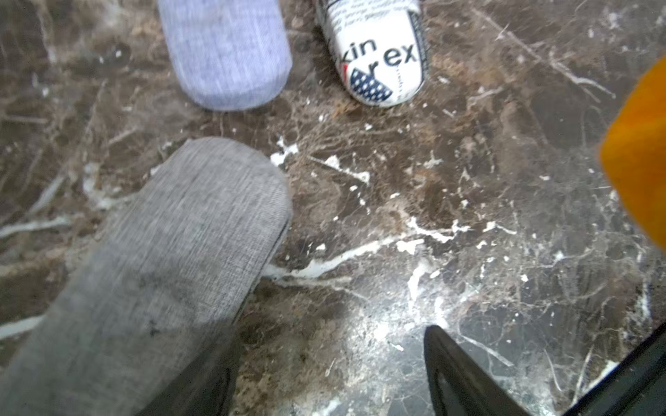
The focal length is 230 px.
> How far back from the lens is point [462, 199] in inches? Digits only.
6.7
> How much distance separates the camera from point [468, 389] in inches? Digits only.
2.6
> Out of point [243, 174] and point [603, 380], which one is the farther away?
point [603, 380]
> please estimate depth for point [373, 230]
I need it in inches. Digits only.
5.9
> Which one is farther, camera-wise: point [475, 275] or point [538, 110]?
point [538, 110]
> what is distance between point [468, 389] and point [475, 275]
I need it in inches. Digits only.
4.6
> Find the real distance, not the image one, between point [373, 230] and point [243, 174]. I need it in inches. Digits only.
3.4
